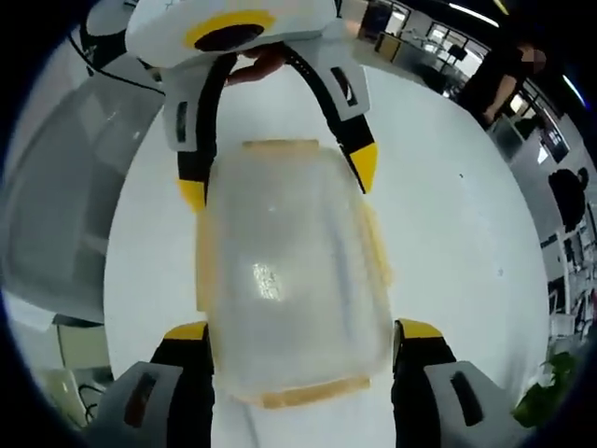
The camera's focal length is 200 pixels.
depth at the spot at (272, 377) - 120 millimeters
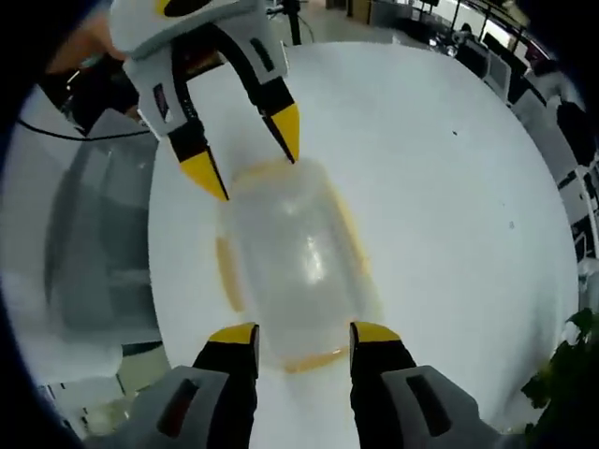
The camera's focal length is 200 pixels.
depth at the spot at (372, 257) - 217 millimeters
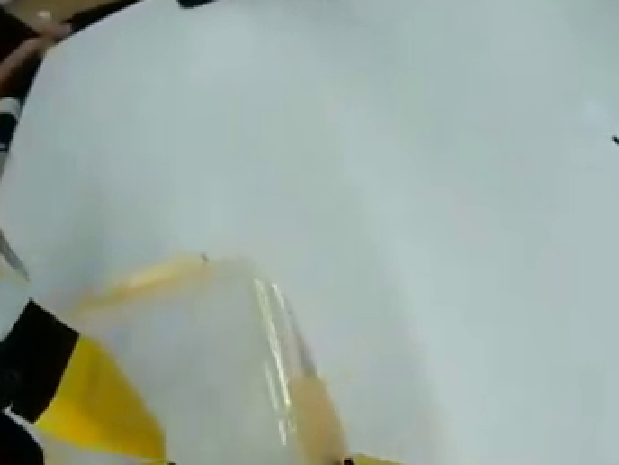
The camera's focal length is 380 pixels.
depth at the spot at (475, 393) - 177 millimeters
